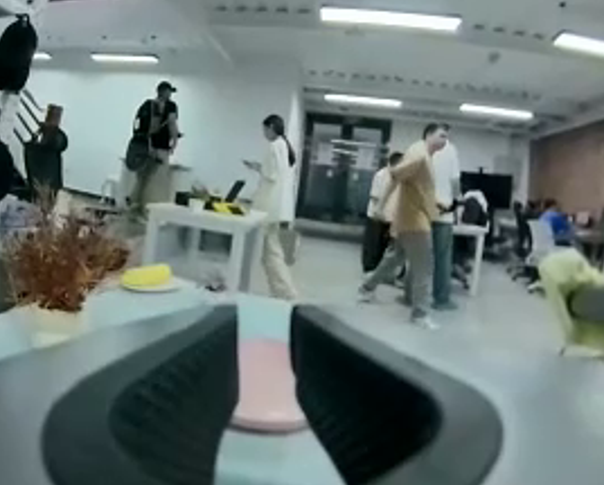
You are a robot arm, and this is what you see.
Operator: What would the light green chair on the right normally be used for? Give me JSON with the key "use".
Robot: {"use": "sitting"}
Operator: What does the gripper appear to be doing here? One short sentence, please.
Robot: It seems to be reaching for or gripping a round pink plate on the table.
Operator: What is the depth value of the pink plate at (262,402)? No need to be exact.
Robot: The pink plate at (262,402) sits about 0.5 m away.
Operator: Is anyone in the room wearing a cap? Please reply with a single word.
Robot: Yes
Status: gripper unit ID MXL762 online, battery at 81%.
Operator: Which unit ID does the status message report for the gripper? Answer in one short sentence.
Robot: The gripper's unit ID is MXL762.
